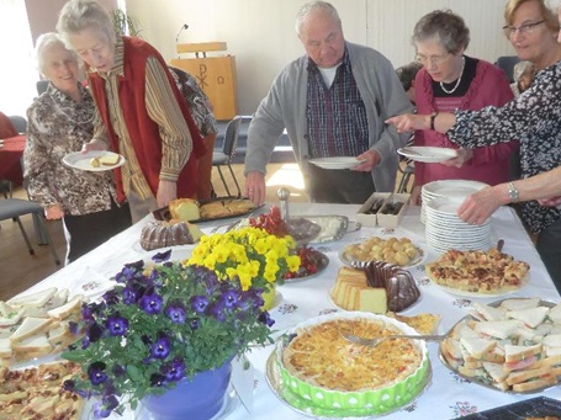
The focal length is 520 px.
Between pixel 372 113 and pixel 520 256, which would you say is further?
pixel 372 113

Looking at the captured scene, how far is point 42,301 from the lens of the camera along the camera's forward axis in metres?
1.40

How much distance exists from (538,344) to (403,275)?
0.41m

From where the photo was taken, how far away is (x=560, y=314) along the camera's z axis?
1.10m

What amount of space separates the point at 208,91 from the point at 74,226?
5.56m

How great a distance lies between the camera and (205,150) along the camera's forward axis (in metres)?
2.55

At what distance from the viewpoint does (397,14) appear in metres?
7.37

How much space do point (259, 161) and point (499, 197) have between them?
1.18 meters

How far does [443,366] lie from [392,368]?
0.53 ft

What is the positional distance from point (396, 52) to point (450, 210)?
639 centimetres

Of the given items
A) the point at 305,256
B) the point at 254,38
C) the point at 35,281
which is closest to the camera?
the point at 305,256

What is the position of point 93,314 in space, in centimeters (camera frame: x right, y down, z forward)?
(-30, 17, 87)

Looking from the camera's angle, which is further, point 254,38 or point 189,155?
point 254,38

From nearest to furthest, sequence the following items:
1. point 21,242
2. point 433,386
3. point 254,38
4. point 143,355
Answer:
point 143,355
point 433,386
point 21,242
point 254,38

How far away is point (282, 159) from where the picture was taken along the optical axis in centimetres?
741

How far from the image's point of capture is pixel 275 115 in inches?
103

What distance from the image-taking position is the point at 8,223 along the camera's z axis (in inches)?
214

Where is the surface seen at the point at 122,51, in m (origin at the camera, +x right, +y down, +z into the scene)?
(-0.63, -0.64, 2.15)

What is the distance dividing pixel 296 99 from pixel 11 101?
5760 mm

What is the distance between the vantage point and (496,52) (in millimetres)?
7230

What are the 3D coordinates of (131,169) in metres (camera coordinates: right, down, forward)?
(-0.65, -0.18, 2.32)

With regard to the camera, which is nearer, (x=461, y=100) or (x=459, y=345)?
(x=459, y=345)

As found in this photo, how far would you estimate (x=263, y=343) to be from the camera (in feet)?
3.05
